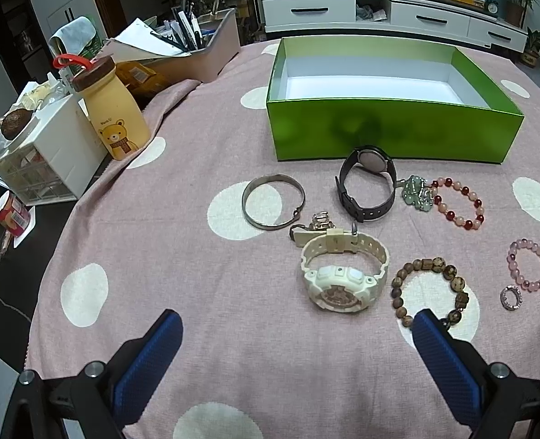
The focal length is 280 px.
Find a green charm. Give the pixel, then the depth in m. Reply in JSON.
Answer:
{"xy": [417, 191], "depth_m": 0.236}

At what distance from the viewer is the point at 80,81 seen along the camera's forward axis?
10.09 inches

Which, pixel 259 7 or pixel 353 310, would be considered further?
pixel 259 7

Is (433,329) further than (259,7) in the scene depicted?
No

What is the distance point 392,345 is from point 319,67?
391 mm

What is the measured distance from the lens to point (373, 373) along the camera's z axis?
0.527ft

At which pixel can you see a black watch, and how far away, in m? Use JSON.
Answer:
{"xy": [367, 188], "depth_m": 0.255}

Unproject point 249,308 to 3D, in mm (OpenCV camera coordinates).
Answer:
(-17, 67, 206)

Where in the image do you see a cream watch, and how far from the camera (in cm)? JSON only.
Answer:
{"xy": [344, 277], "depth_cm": 16.5}

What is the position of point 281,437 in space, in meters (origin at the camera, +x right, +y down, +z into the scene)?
(0.004, 0.145, 0.144)

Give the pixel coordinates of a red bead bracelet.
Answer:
(458,209)

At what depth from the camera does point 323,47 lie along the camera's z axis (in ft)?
1.17

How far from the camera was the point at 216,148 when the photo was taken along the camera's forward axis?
32.7cm

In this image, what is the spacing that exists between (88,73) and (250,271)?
0.31 m

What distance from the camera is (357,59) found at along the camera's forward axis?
1.192ft

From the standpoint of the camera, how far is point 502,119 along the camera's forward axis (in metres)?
0.20

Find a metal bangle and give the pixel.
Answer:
[272, 206]

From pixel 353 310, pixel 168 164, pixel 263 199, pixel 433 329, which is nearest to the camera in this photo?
pixel 433 329

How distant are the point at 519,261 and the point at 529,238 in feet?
0.12

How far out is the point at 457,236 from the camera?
208 mm

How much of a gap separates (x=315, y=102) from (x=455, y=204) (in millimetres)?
164

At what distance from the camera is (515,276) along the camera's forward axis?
0.560 feet
